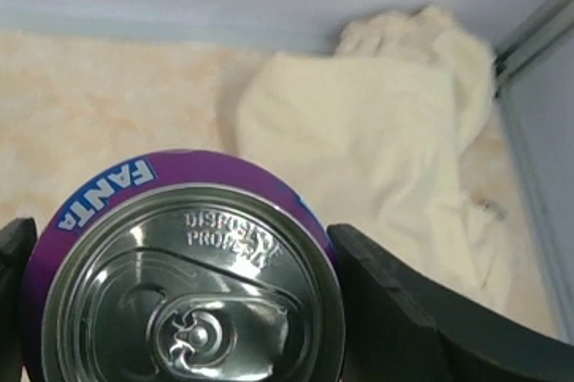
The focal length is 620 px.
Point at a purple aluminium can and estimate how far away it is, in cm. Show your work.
Pixel: (183, 320)
Edge pixels: (21, 321), (343, 321)
Size in pixels = 343 − 21 = 322 px
Physical size ≈ 5.9 cm
Distance from the camera = focal length × physical size / size in pixels = 620 × 5.9 / 322 = 11.4 cm
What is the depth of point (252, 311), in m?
0.109
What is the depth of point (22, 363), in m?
0.120
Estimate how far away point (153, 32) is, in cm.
56.4
